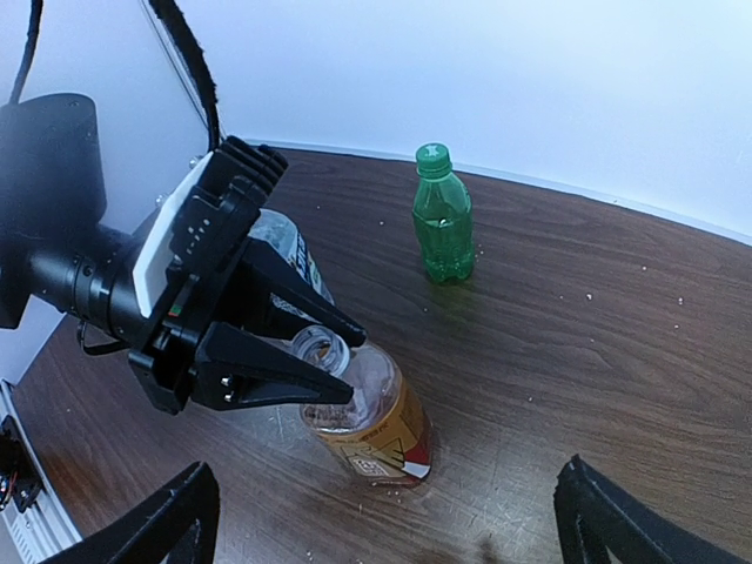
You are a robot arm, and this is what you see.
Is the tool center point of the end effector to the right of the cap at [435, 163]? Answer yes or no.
no
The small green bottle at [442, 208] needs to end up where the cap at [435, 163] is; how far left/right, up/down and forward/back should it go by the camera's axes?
left 1.0 centimetres, up 3.4 centimetres, back 2.9 centimetres
